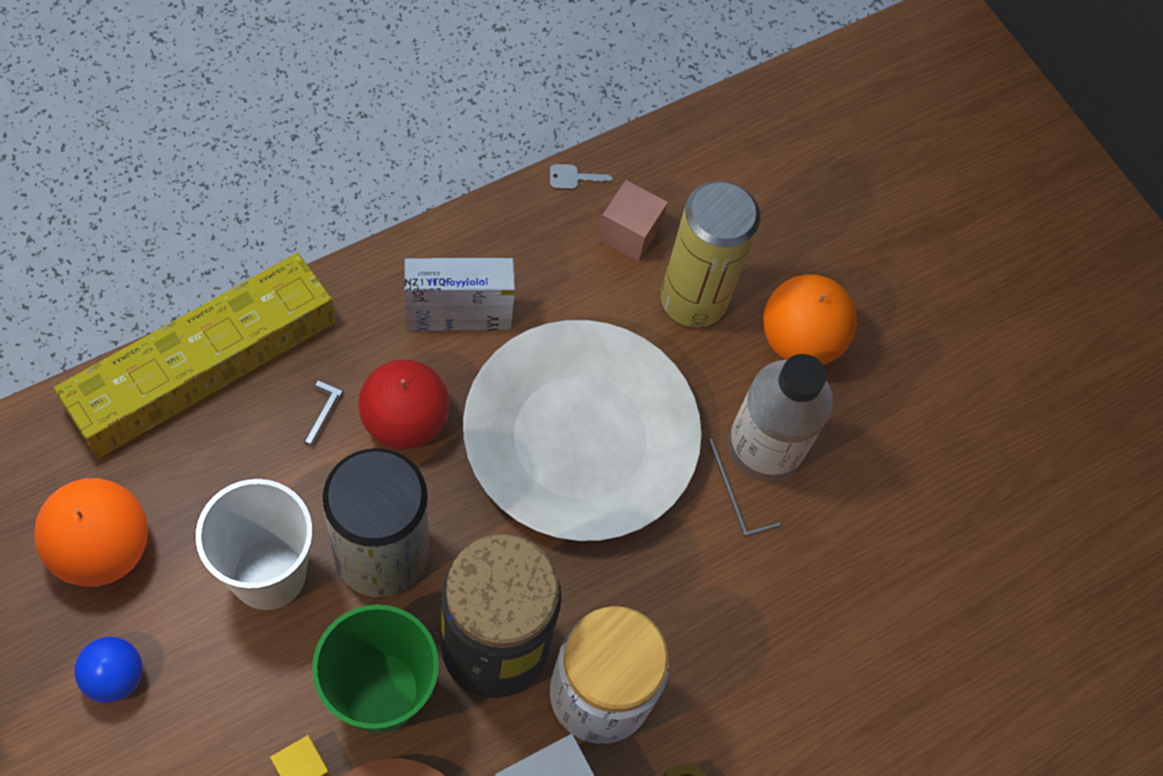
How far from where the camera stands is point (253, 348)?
1.066 meters

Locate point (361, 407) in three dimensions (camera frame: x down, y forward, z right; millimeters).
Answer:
(14, 1046, -155)

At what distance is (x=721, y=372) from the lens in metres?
1.128

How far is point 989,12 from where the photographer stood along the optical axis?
1294 mm

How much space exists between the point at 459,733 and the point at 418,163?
3.596 feet

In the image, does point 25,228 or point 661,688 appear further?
point 25,228

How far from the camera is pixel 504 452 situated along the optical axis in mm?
1076

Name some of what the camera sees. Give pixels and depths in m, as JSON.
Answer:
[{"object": "hex key", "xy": [324, 412], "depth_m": 1.078}, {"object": "bottle", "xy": [780, 418], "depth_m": 1.007}]

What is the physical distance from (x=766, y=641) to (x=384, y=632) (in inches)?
10.56

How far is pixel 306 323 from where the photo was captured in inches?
42.80

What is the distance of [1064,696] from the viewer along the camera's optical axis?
41.22 inches

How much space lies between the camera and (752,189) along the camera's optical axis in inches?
47.13

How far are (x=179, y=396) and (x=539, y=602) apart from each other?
0.331m

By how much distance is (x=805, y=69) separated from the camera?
1.251 meters

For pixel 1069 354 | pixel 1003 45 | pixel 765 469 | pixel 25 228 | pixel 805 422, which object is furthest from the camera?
pixel 25 228

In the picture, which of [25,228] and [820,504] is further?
[25,228]

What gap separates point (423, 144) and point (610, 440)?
38.20 inches

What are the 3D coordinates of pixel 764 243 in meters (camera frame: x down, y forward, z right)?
(-0.115, 1.178, 0.145)
